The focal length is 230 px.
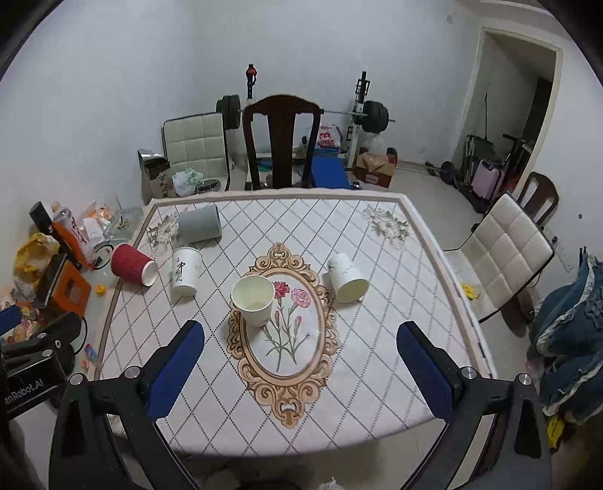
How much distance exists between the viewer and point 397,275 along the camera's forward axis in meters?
0.539

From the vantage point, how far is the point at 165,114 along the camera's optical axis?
1.097m

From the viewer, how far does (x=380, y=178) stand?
2.132m

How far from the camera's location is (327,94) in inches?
73.13

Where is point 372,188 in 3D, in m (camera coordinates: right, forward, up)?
(0.713, 2.133, 0.657)

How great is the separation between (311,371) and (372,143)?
2.126 metres

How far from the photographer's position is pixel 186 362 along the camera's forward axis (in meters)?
0.094

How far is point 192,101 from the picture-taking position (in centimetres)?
150.3

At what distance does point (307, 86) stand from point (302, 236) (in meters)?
1.952

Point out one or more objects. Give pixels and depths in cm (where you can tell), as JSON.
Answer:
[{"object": "grey cup", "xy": [200, 225], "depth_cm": 52.3}, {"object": "white padded chair", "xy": [501, 256]}, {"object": "white paper cup", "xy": [254, 300], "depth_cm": 39.4}, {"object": "dark wooden chair", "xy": [281, 143], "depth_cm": 118.1}, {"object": "red ribbed cup", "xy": [133, 265], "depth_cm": 42.9}, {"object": "patterned table mat", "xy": [369, 339], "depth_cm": 42.8}]

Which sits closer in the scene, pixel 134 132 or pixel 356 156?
pixel 134 132

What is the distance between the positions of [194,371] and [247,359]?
0.107 meters

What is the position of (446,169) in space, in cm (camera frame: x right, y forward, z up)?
(189.5, 242.8, 111.4)

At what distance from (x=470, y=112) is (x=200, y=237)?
3272mm

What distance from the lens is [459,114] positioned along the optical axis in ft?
6.538

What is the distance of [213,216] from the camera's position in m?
0.526

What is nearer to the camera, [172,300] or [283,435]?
[283,435]

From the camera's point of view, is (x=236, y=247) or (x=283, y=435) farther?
(x=236, y=247)
